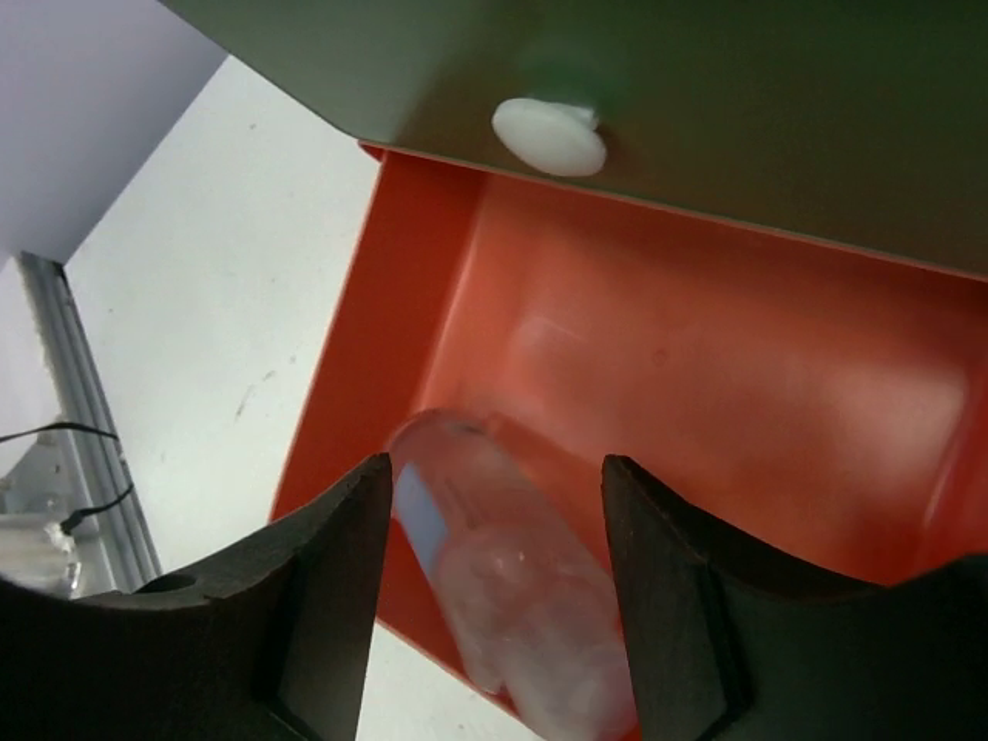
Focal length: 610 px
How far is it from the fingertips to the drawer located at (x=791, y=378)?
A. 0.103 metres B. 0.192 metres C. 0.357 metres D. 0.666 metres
A

